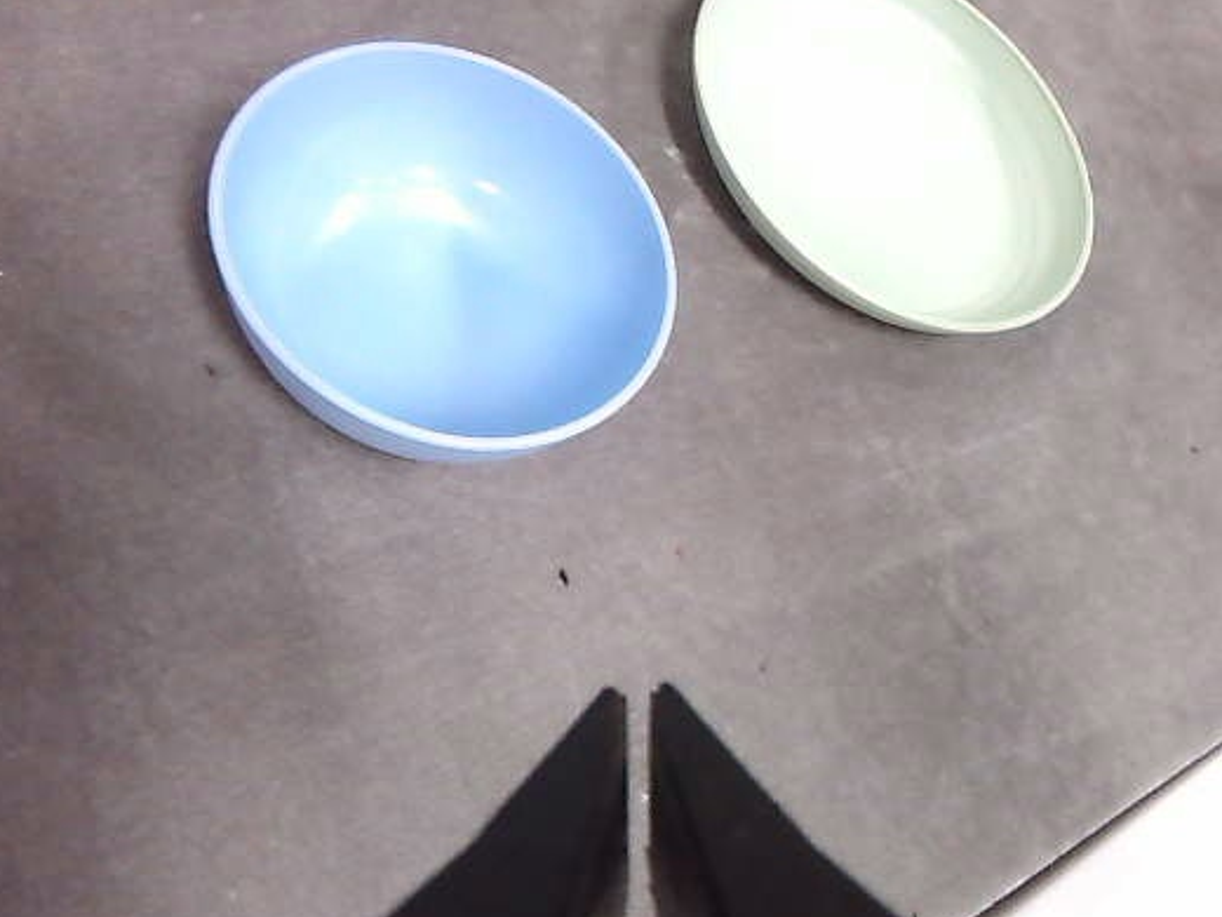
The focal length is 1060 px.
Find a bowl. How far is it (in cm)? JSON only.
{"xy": [440, 248], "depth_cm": 35.8}
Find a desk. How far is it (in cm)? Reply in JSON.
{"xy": [156, 675], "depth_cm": 28.4}
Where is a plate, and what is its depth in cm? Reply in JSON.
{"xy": [894, 132], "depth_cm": 49.0}
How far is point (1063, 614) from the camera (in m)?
0.42
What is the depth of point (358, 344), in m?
0.33
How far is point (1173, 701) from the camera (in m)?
0.42
